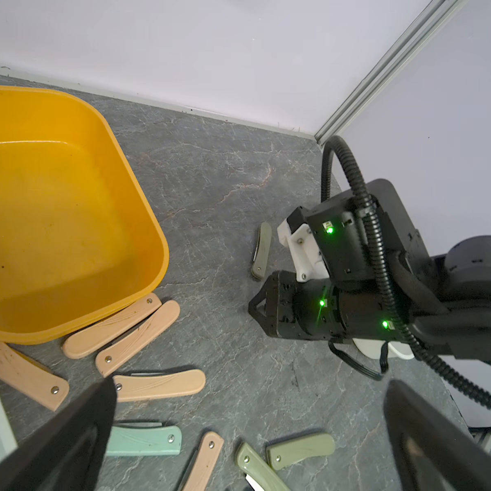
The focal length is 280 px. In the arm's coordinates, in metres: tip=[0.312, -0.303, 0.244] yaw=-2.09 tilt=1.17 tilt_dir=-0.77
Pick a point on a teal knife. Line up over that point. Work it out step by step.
Teal knife: pixel (143, 440)
Spot straight below the gripper: (116, 435)
Offset right in the image ≈ 0.023 m
Offset up in the image ≈ -0.003 m
Image right, in the arm's axes = (cos(yaw), sin(yaw)) = (cos(-2.09), sin(-2.09)) = (-0.496, -0.868)
Image up, in the arm's axes = (-sin(yaw), cos(yaw)) = (0.868, -0.496)
Move = offset right × image right + offset up × image up = 0.023 × (-0.496, -0.868) + (-0.003) × (0.868, -0.496) = (-0.014, -0.018) m
New position = tip + move = (0.312, -0.303) + (-0.014, -0.018) = (0.298, -0.321) m
Length of the move = √((-0.014)² + (-0.018)²) = 0.023 m
Lined up before moving (within 0.02 m)? 0.023 ≥ 0.02, so no
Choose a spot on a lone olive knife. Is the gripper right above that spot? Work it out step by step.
Lone olive knife: pixel (262, 251)
Spot straight below the gripper: (116, 435)
Offset right in the image ≈ 0.163 m
Offset up in the image ≈ 0.239 m
Image right, in the arm's axes = (cos(yaw), sin(yaw)) = (cos(-2.09), sin(-2.09)) = (-0.496, -0.868)
Image up, in the arm's axes = (-sin(yaw), cos(yaw)) = (0.868, -0.496)
Move = offset right × image right + offset up × image up = 0.163 × (-0.496, -0.868) + 0.239 × (0.868, -0.496) = (0.127, -0.260) m
New position = tip + move = (0.312, -0.303) + (0.127, -0.260) = (0.439, -0.563) m
Length of the move = √(0.127² + (-0.260)²) = 0.289 m
Lined up (within 0.02 m)? 0.289 ≥ 0.02, so no
